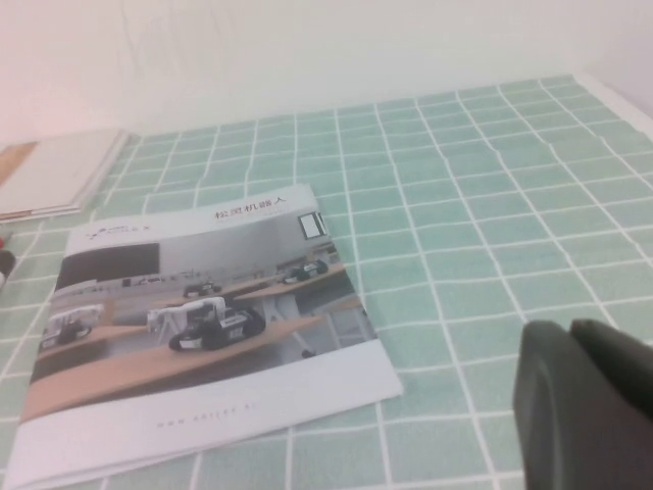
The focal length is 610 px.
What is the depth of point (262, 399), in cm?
34.2
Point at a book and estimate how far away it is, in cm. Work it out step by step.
Location: (207, 327)
Edges: (35, 366), (350, 282)
Size in the image = sqrt((350 - 35)^2 + (366 - 282)^2) = 326 px
Real size: about 20.8 cm
Depth = focal length * real size / size in the image = 610 * 20.8 / 326 = 38.9 cm
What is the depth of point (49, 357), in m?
0.395
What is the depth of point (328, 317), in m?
0.394
